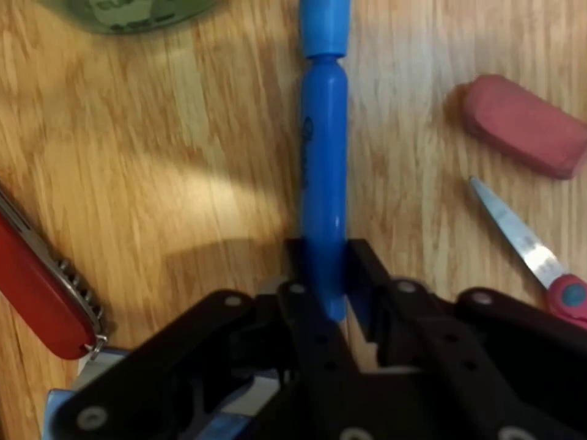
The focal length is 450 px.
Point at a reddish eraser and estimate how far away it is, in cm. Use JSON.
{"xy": [528, 125], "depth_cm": 16.6}
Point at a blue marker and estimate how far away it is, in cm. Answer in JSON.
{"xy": [324, 147], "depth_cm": 16.2}
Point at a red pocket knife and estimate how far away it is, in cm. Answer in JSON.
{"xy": [8, 257], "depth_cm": 16.4}
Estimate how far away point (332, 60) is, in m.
0.160
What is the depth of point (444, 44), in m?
0.173
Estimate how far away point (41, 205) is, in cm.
17.9
